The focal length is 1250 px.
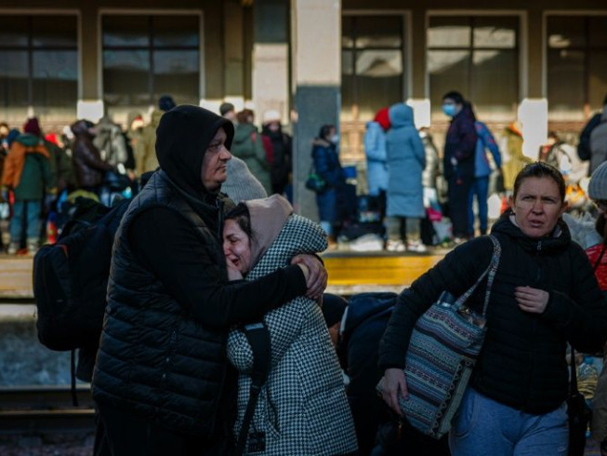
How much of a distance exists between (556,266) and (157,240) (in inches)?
60.5

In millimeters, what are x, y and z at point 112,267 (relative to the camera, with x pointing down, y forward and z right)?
(138, 4355, -666)

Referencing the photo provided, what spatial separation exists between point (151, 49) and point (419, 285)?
898 inches

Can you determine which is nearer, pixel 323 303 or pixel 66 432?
pixel 323 303

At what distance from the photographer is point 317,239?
4.44 m

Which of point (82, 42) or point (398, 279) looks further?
point (82, 42)

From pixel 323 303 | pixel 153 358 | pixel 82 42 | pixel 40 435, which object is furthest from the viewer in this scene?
pixel 82 42

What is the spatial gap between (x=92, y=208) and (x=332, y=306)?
45.8 inches

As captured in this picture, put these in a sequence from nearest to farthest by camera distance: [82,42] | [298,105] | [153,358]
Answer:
[153,358]
[298,105]
[82,42]

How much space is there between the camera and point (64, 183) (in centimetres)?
1750

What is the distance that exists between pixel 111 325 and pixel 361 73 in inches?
899

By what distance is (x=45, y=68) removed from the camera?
87.1 feet

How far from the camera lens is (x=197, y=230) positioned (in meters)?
4.26

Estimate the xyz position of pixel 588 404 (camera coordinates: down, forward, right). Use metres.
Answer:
(0.90, 6.36, 1.46)

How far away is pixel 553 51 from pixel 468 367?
919 inches

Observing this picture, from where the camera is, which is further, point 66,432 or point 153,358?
point 66,432

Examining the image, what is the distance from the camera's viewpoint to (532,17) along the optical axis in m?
26.8

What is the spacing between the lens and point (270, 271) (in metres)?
4.36

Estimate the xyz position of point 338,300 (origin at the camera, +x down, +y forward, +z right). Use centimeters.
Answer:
(32, 559, 16)

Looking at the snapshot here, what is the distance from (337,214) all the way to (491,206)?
174 inches

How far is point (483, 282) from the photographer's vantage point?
4692mm

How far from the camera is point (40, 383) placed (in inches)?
413

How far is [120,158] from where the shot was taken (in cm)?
1890
